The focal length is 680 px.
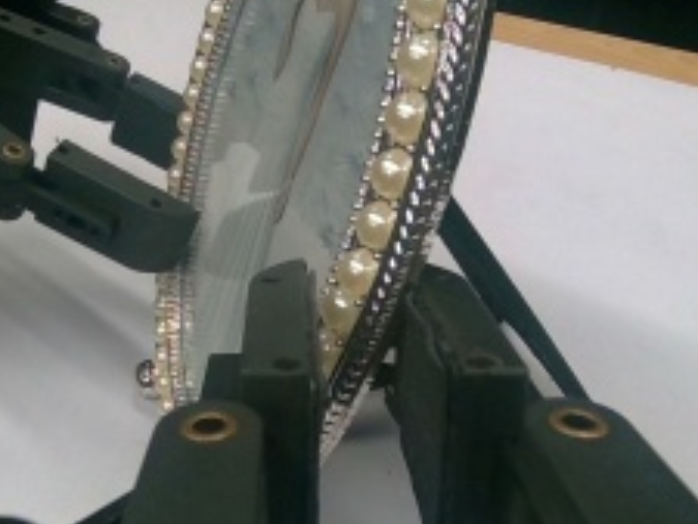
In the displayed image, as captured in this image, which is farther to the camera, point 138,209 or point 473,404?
point 138,209

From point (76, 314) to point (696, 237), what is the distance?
24.0cm

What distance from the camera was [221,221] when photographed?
185 mm

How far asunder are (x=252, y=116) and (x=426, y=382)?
116mm

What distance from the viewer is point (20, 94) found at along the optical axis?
0.21 meters

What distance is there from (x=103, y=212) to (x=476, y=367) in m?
0.13

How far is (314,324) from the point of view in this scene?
8.8cm

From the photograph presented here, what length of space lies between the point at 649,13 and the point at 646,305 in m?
1.49

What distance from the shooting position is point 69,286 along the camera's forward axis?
0.25 metres

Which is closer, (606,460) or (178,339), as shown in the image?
(606,460)

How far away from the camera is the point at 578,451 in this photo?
0.225 feet

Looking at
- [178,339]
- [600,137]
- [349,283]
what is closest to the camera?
[349,283]

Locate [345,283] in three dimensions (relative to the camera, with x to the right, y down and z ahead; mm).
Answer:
(-1, 3, 95)

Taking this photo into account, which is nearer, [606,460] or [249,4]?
[606,460]

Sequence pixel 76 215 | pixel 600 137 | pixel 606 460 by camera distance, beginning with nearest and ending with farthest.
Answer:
pixel 606 460 < pixel 76 215 < pixel 600 137

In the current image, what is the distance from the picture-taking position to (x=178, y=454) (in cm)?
6.5

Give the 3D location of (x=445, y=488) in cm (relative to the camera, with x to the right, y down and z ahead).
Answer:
(1.1, 2.7, 8.0)

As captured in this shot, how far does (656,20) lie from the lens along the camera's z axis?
152.1 centimetres

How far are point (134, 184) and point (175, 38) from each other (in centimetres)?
30.5

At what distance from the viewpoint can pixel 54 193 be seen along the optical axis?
0.554 feet

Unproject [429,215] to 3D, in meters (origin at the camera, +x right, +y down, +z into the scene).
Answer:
(0.011, -0.006, 0.092)

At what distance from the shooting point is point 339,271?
3.76 inches

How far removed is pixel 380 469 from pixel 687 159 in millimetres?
220
